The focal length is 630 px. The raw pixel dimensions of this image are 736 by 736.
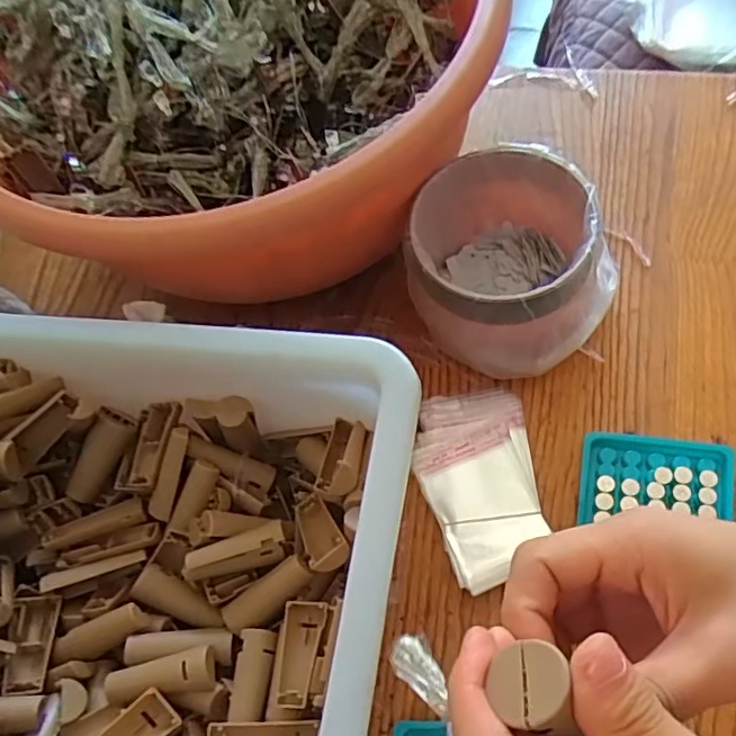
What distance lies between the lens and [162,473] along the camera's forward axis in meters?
0.359

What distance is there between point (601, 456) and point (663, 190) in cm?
22.7

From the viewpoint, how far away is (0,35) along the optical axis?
488 mm

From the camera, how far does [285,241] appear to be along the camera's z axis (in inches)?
15.29

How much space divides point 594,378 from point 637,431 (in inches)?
1.89

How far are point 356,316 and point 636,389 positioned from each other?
0.206 metres

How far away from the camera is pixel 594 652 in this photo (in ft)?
0.437

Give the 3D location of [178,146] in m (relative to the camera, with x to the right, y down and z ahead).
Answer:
(-0.107, -0.125, 0.433)

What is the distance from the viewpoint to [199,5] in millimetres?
427

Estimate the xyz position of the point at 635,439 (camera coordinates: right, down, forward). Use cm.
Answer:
(17.3, 4.6, 38.3)

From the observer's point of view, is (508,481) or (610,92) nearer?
(508,481)

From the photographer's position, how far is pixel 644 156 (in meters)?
0.499

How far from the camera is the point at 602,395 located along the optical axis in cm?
41.1

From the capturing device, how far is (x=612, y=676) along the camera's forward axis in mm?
131

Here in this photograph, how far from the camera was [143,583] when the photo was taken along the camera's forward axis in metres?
0.336

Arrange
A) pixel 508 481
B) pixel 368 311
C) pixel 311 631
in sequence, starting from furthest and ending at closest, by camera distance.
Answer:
1. pixel 368 311
2. pixel 508 481
3. pixel 311 631

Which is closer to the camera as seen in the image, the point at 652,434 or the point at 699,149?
the point at 652,434

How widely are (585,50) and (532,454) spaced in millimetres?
532

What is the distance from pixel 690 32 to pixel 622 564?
2.141 feet

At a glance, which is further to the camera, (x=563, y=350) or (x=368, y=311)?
(x=368, y=311)

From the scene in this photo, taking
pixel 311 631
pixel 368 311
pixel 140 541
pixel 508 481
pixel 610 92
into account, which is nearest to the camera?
pixel 311 631

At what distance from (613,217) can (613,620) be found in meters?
0.360

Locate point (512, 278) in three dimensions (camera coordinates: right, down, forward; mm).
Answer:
(104, -60, 450)
